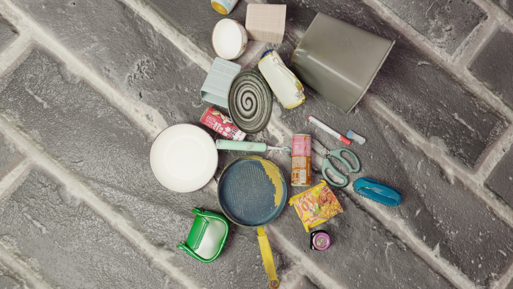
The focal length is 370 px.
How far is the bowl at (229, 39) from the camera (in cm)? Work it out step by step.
Edge pixels: (229, 18), (229, 60)
Real span across the line of sight ≈ 12.0 cm
Span in the image = 60 − 18 = 42 px
Distance from the camera = focal length × real span ÷ span in the image = 370 × 12.0 ÷ 42 = 105.7 cm
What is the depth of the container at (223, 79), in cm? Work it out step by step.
Edge pixels: (227, 60), (212, 103)
Real span across the line of sight ≈ 12.9 cm
Span in the image = √((227 − 212)² + (103 − 60)²) = 46 px
Distance from the camera = focal length × real span ÷ span in the image = 370 × 12.9 ÷ 46 = 103.8 cm
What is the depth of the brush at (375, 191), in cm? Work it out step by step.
Edge pixels: (354, 182), (401, 201)
Real span across the line of sight ≈ 14.5 cm
Span in the image = √((401 − 354)² + (201 − 182)²) = 51 px
Distance from the camera = focal length × real span ÷ span in the image = 370 × 14.5 ÷ 51 = 105.2 cm
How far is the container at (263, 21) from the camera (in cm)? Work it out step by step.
Edge pixels: (245, 23), (285, 23)
Real span across the line of sight ≈ 11.7 cm
Span in the image = 285 − 245 = 40 px
Distance from the camera = focal length × real span ÷ span in the image = 370 × 11.7 ÷ 40 = 108.2 cm
